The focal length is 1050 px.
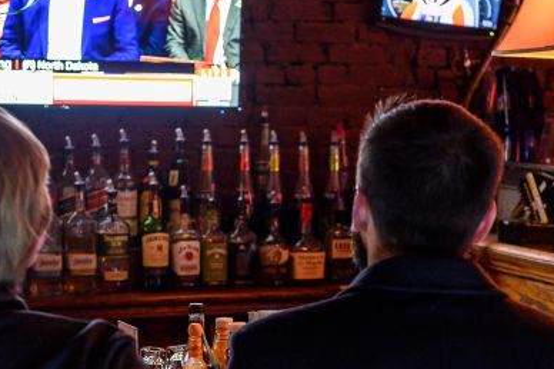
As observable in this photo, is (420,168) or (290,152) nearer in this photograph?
(420,168)

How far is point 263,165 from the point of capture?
172 inches

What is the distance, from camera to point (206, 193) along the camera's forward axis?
4087mm

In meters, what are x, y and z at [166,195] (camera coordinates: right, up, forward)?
(-0.43, -0.04, 4.10)

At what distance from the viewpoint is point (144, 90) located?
415 cm

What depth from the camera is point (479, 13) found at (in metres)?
4.62

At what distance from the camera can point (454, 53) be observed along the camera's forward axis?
4.71m

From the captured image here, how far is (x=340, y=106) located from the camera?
4550 millimetres

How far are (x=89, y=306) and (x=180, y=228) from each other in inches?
18.0

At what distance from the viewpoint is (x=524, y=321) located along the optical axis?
1458mm

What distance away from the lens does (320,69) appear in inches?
177

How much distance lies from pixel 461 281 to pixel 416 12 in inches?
126

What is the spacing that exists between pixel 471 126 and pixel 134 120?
2.84 meters

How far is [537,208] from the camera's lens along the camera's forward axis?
11.3 ft

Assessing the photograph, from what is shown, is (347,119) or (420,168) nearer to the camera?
(420,168)

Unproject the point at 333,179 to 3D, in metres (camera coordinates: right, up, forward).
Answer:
(0.23, 0.02, 4.23)

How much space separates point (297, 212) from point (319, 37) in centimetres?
76

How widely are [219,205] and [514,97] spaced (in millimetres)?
1289

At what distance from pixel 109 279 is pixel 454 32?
1870 mm

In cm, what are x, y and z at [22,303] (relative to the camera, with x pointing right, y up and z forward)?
(-34, -16, 143)
